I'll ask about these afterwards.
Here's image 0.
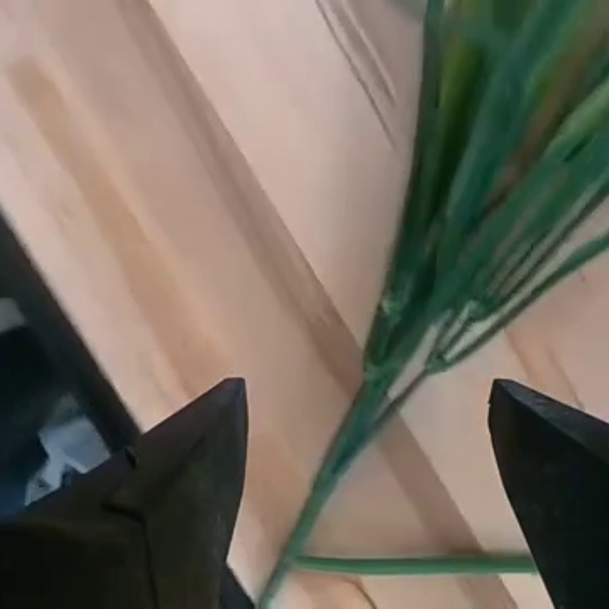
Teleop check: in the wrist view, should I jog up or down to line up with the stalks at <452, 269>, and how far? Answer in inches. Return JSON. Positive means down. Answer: {"down_in": -0.7}
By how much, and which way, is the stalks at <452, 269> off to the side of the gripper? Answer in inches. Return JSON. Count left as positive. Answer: {"left_in": -0.8}
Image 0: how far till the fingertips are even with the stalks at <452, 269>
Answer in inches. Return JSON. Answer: {"answer_in": 1.1}
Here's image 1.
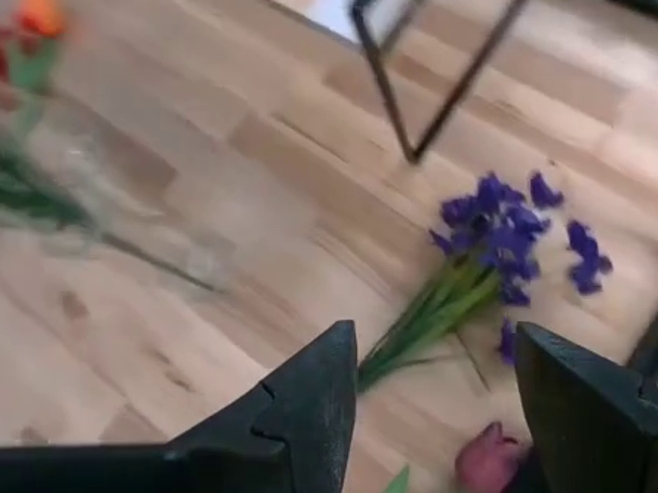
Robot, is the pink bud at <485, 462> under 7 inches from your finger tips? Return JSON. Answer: {"answer": false}
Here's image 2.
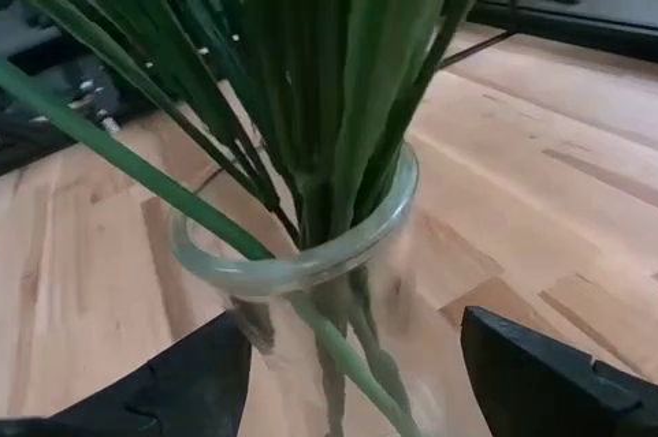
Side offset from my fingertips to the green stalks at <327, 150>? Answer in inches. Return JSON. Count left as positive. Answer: {"left_in": 0.4}
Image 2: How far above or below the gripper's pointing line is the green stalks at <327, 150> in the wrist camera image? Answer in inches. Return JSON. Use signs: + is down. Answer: {"down_in": -1.7}
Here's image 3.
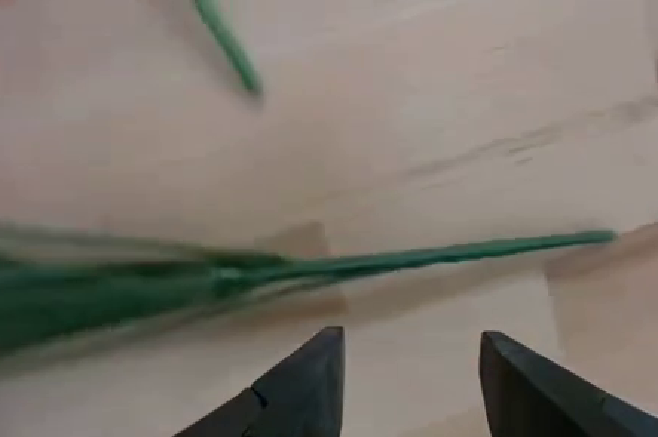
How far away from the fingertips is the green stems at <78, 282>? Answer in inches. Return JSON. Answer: {"answer_in": 3.9}
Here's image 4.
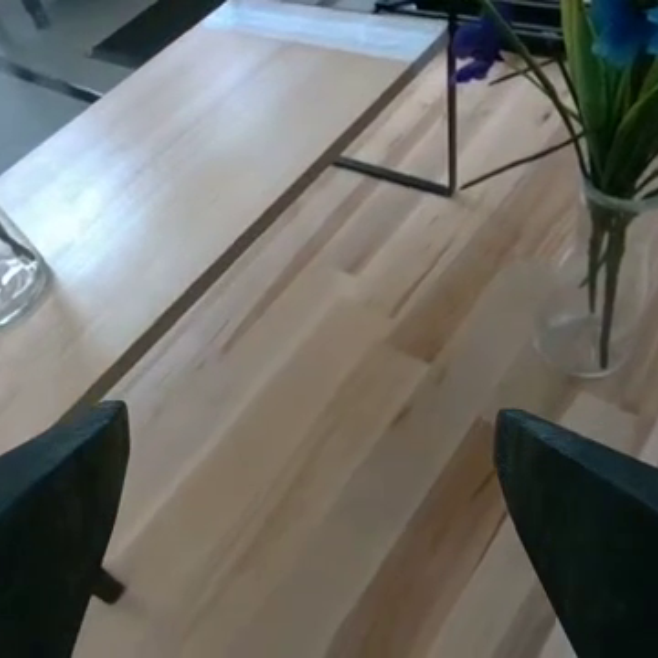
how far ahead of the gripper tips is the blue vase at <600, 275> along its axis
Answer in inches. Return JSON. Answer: {"answer_in": 8.8}
